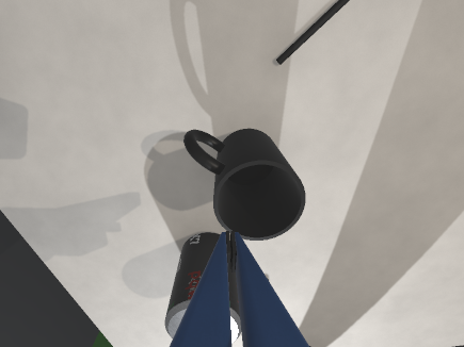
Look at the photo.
How far forward until the jaws are level with the mug near <250, 189>? Answer in a sentence. Answer: The gripper's remaining advance to be level with the mug near <250, 189> is 117mm.
To center the gripper's aim on the point at <100, 68>, which vertical direction in the camera picture? Answer in a sentence. Answer: In this camera frame, the fingers aim at the point at <100, 68> once they move up.
How far does the hand have to reach forward to get level with the point at <152, 326>? Answer in a sentence. Answer: Ignoring sideways offset, the point at <152, 326> is ahead of the fingertips along the tool axis by 139mm.
In the tool frame, where vertically is the point at <152, 326> compared with the gripper's line of pointing? Answer in a sentence. Answer: To bring the jaws onto the point at <152, 326> vertically in the wrist view, the gripper should travel 281mm down.
